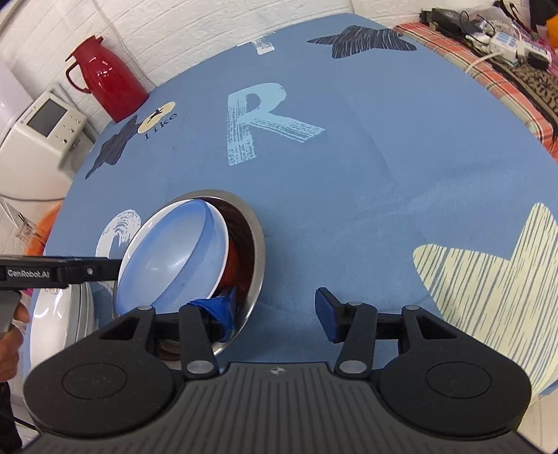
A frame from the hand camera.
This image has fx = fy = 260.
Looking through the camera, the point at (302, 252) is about 20.4 centimeters away.
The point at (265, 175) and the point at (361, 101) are 15.3 centimeters apart.
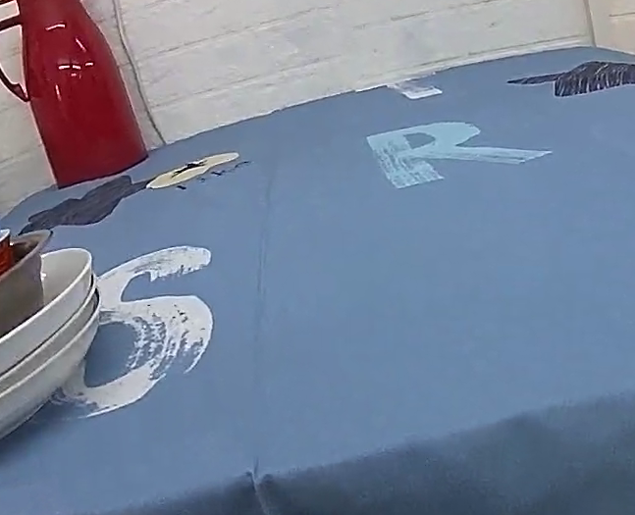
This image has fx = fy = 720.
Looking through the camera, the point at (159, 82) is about 106.0 centimeters away.
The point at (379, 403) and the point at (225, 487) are 6.5 centimeters apart.
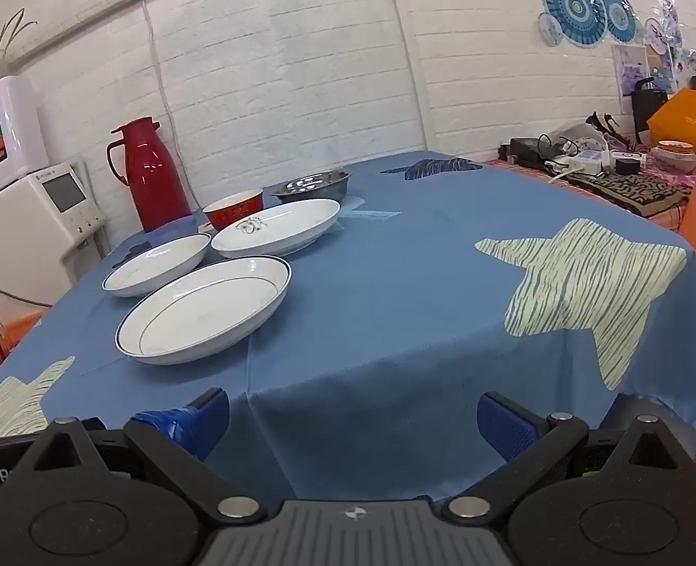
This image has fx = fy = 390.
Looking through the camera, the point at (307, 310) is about 34.3 centimeters away.
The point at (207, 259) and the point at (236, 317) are 24.3 centimeters apart.
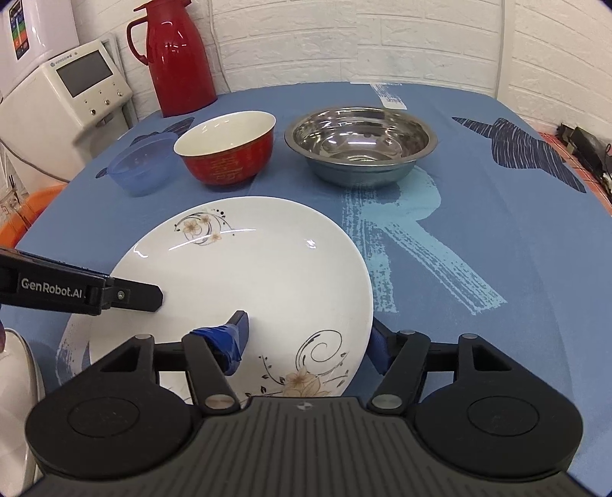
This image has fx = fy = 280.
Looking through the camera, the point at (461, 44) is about 44.9 centimeters away.
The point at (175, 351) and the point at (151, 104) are 80.8 centimeters apart.
